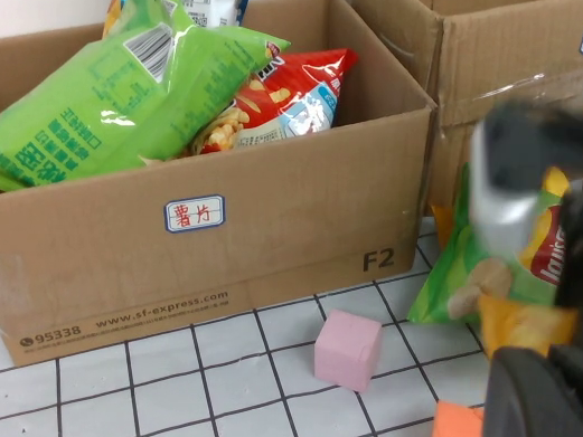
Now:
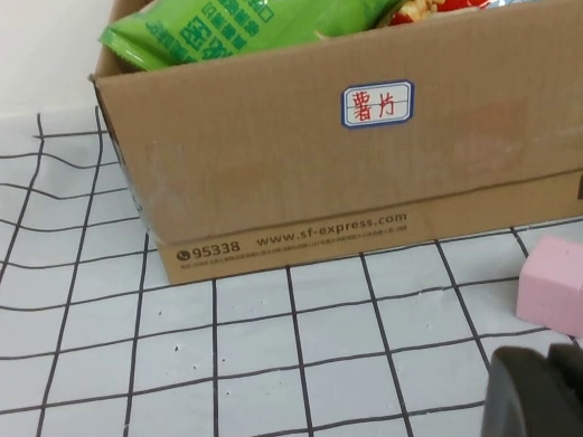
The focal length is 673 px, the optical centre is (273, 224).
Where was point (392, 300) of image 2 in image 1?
[216, 368]
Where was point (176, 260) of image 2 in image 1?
[19, 347]
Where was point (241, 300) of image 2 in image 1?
[82, 378]
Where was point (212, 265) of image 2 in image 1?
[54, 347]
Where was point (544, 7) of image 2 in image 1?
[323, 137]
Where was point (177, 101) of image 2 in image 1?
[15, 220]
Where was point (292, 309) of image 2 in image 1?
[130, 382]
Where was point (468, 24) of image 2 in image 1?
[264, 152]
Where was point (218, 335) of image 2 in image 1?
[62, 414]
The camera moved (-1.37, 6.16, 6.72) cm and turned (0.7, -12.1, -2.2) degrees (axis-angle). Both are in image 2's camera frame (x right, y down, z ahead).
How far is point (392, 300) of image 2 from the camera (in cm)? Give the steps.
In image 1: (216, 368)
Lens distortion: small
With the camera's turn undone = (216, 368) rotated by (-0.7, 12.1, 2.2) degrees = (353, 378)
Shift in y = 378 − 300 = 78 px
Pixels from centre = 378 − 224 = 154 px
Depth = (focal length × move down − pixels from centre × move ahead) ÷ shift = (673 × 6.16 − 154 × 6.72) ÷ 78 = (4145.68 − 1034.88) ÷ 78 = 3110.8 ÷ 78 = 39.9 cm
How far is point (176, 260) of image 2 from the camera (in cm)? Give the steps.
In image 1: (19, 347)
Lens distortion: small
With the camera's turn undone = (19, 347) rotated by (-0.7, 12.1, 2.2) degrees = (167, 342)
Shift in y = 342 − 260 = 82 px
Pixels from centre = 342 − 224 = 118 px
Depth = (focal length × move down − pixels from centre × move ahead) ÷ shift = (673 × 6.16 − 118 × 6.72) ÷ 82 = (4145.68 − 792.96) ÷ 82 = 3352.72 ÷ 82 = 40.9 cm
